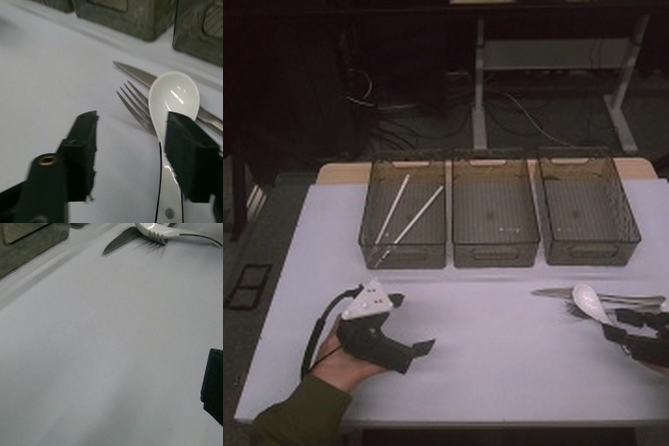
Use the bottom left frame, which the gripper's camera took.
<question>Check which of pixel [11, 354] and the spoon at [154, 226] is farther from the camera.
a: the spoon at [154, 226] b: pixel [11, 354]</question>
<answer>a</answer>
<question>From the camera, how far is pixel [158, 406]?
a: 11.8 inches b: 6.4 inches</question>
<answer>b</answer>
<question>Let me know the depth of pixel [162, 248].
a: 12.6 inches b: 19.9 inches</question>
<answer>a</answer>
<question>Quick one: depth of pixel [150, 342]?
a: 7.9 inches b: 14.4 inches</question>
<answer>a</answer>
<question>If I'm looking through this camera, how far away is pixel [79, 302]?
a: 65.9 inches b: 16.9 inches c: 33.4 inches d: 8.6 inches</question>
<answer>d</answer>
